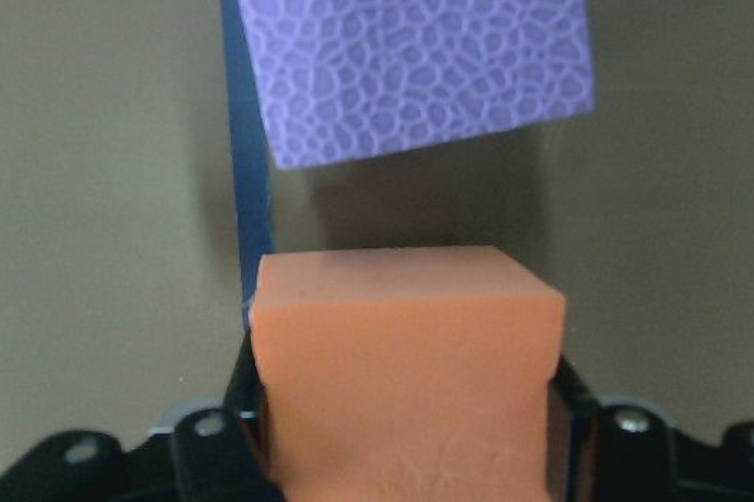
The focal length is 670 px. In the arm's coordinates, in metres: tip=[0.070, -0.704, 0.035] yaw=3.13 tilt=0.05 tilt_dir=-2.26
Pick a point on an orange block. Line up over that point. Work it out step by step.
Orange block: at (409, 344)
Where the gripper would land: (397, 360)
Offset right in the image ≈ 0.001 m
Offset up in the image ≈ 0.016 m
Image right, in the arm's axes = (cos(yaw), sin(yaw)) = (cos(3.13), sin(3.13)) = (-1.000, 0.012)
Image up, in the arm's axes = (-sin(yaw), cos(yaw)) = (-0.012, -1.000)
Move = offset right * image right + offset up * image up = 0.001 * (-1.000, 0.012) + 0.016 * (-0.012, -1.000) = (-0.001, -0.016) m
New position = tip + move = (0.070, -0.704) + (-0.001, -0.016) = (0.069, -0.720) m
Distance to move = sqrt((-0.001)^2 + (-0.016)^2) = 0.016 m
Lined up before the move (within 0.02 m)? 0.016 < 0.02, so yes
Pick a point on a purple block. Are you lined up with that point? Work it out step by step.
Purple block: at (404, 0)
Where the gripper would land: (397, 360)
Offset right in the image ≈ -0.001 m
Offset up in the image ≈ 0.079 m
Image right, in the arm's axes = (cos(yaw), sin(yaw)) = (cos(3.13), sin(3.13)) = (-1.000, 0.012)
Image up, in the arm's axes = (-sin(yaw), cos(yaw)) = (-0.012, -1.000)
Move = offset right * image right + offset up * image up = -0.001 * (-1.000, 0.012) + 0.079 * (-0.012, -1.000) = (0.000, -0.079) m
New position = tip + move = (0.070, -0.704) + (0.000, -0.079) = (0.070, -0.783) m
Distance to move = sqrt(0.000^2 + (-0.079)^2) = 0.079 m
Lined up (within 0.02 m)? 0.079 >= 0.02, so no
